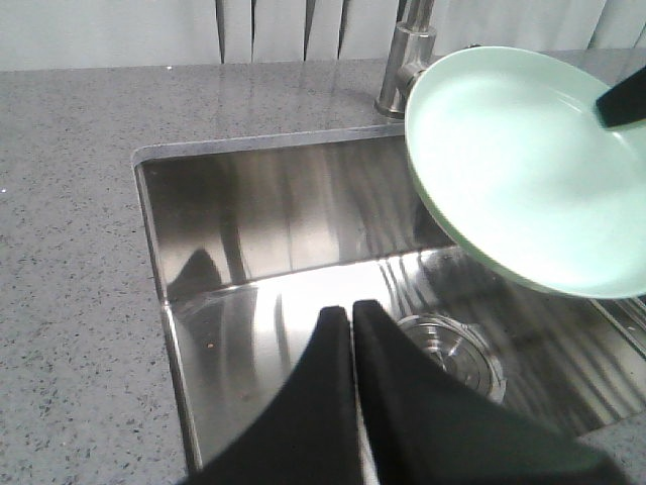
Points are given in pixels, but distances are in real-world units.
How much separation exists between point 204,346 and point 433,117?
352 mm

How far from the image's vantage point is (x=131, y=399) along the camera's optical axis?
0.850 ft

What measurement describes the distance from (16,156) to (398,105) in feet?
1.208

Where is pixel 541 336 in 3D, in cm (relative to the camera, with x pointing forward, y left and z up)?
(55.2, -25.4, -12.9)

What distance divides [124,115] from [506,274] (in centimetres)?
37.9

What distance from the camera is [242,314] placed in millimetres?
568

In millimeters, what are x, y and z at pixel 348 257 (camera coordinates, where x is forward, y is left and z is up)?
(607, -45, -45)

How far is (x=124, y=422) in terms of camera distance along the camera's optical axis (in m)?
0.249

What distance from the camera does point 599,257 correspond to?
0.992ft

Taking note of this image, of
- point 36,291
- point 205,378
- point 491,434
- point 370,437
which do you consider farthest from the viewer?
point 205,378

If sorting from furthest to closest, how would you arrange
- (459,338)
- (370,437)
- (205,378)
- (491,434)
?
(459,338)
(205,378)
(370,437)
(491,434)

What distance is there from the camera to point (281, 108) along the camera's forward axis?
0.532m

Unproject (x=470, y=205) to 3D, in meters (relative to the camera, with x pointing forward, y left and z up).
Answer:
(0.302, -0.096, 0.009)

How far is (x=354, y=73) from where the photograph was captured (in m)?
0.625

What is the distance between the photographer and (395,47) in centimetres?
51.5

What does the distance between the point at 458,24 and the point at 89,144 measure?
550 mm

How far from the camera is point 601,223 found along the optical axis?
318mm

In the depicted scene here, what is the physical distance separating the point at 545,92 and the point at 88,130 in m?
0.383

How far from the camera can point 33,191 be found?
384 mm

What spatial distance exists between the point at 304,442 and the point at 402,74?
1.618 ft

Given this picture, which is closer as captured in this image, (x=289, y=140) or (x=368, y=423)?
(x=368, y=423)

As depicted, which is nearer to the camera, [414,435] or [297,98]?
[414,435]
